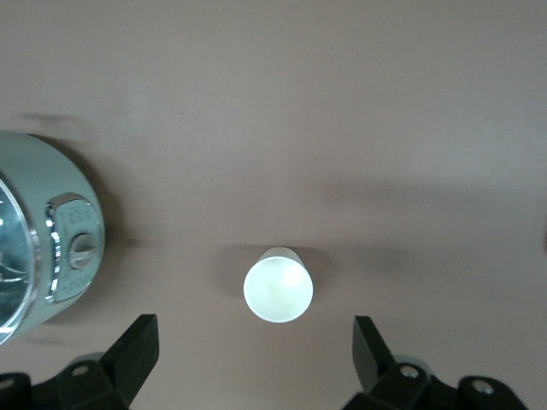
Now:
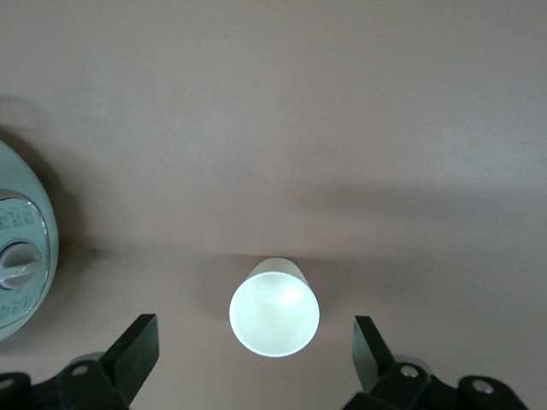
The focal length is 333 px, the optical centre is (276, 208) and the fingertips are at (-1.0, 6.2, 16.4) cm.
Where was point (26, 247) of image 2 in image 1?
[87, 237]
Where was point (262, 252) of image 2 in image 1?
[268, 242]
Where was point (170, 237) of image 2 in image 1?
[193, 230]
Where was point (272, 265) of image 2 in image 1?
[276, 252]
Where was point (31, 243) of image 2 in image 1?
[90, 233]
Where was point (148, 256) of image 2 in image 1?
[175, 246]
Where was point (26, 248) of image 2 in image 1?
[87, 237]
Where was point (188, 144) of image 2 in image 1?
[208, 154]
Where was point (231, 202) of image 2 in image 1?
[243, 201]
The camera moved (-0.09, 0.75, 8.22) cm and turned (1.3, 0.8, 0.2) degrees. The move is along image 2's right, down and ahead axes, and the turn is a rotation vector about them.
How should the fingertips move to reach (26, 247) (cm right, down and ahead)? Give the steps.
Match in image 1: (87, 237)
Lens distortion: small
With the camera's turn undone = (87, 237) rotated by (-1.3, -0.8, -0.2) degrees = (80, 246)
Parallax in x = 80 - 26 = 54 px
Pixels from centre = 80 - 276 = -196 px
Depth = (focal length * move right - pixels from centre * move ahead) / parallax = (333 * (-0.09) - (-196) * 8.22) / 54 = (-29.97 - (-1611.12)) / 54 = 1581.15 / 54 = 29.3 cm
Right of the camera: about -22.3 cm
Down from the camera: about 3.4 cm
From the fingertips = (right, down, depth) - fingertips = (-22.3, 3.4, 29.3) - (-1.0, 6.2, 16.4) = (-21.3, -2.8, 12.9) cm
Would the fingertips close on that exact spot? no
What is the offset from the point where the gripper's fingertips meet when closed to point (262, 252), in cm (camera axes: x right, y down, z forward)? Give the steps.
Match in image 1: (268, 242)
Lens distortion: small
With the camera's turn undone = (268, 242) rotated by (-1.3, -0.8, -0.2) degrees = (263, 250)
Parallax in y = 250 - 252 = -2 px, too small to triangulate
Depth: about 36.3 cm
Right of the camera = (x - centre x) * depth / focal length = (262 - 276) * 36.3 / 333 = -1.5 cm
Down from the camera = (y - centre y) * depth / focal length = (252 - 208) * 36.3 / 333 = 4.8 cm
From the fingertips = (right, down, depth) - fingertips = (-1.5, 4.8, 36.3) - (-1.0, 6.2, 16.4) = (-0.5, -1.4, 19.9) cm
Would the fingertips close on that exact spot? no
